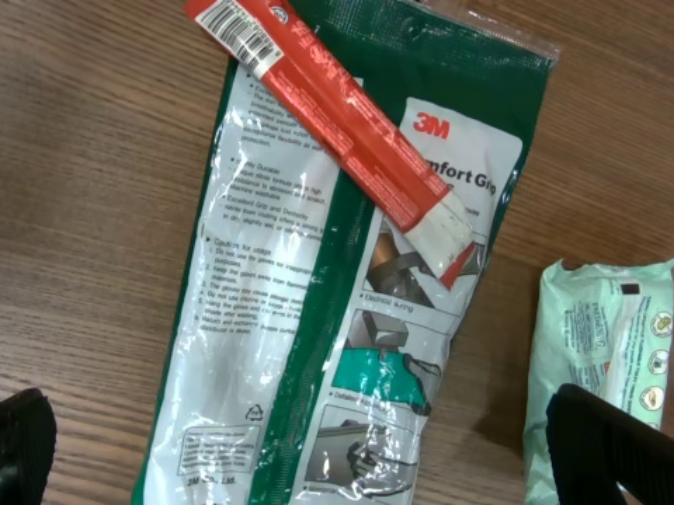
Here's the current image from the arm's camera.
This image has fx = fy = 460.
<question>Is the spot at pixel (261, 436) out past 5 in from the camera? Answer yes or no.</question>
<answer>yes</answer>
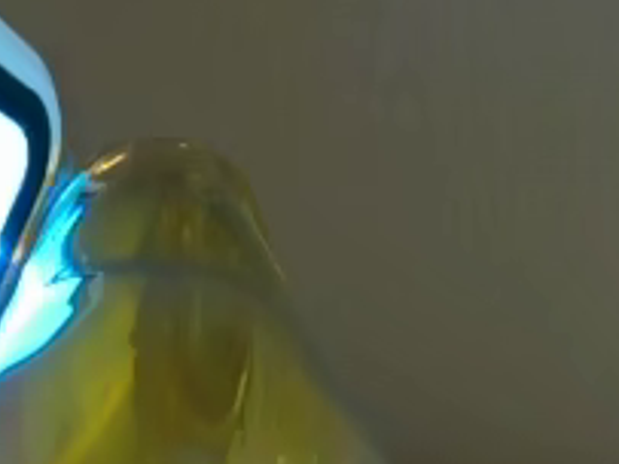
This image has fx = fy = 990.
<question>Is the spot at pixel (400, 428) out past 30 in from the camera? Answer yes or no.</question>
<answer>no</answer>
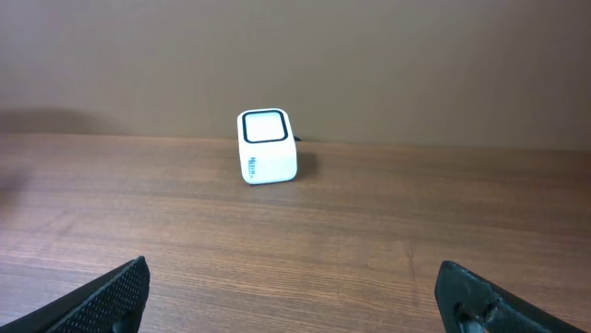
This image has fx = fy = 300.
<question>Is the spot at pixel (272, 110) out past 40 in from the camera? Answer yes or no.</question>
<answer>no</answer>
